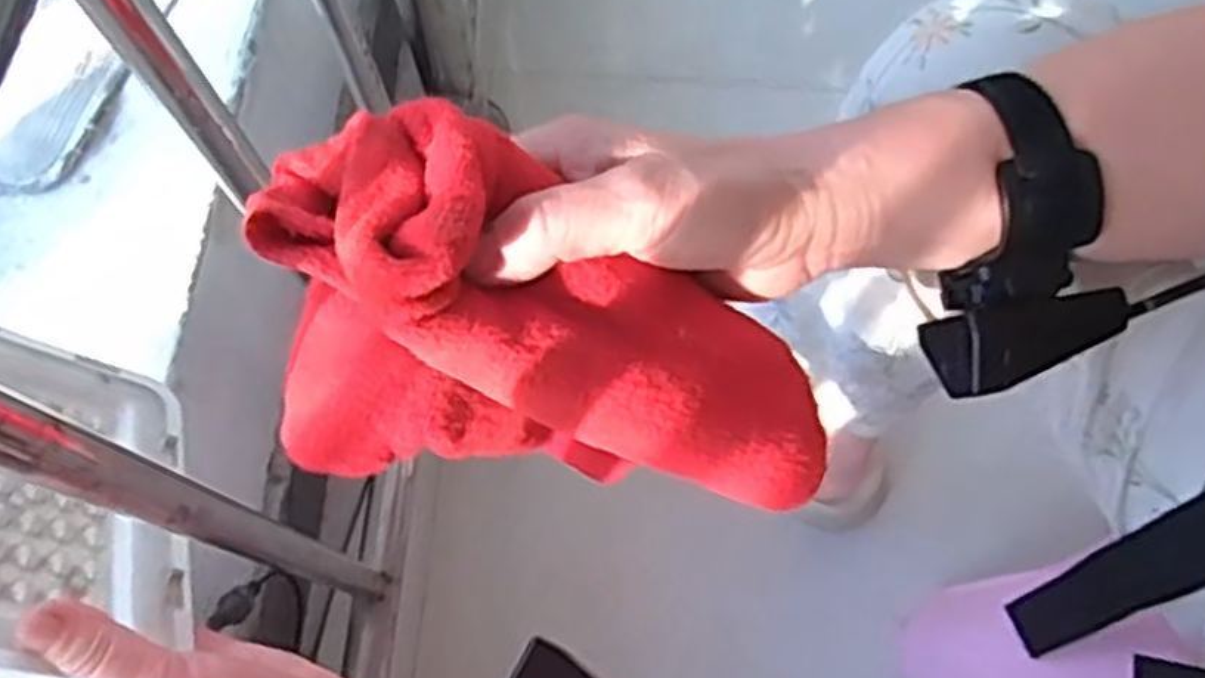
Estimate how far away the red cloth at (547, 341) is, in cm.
31.6
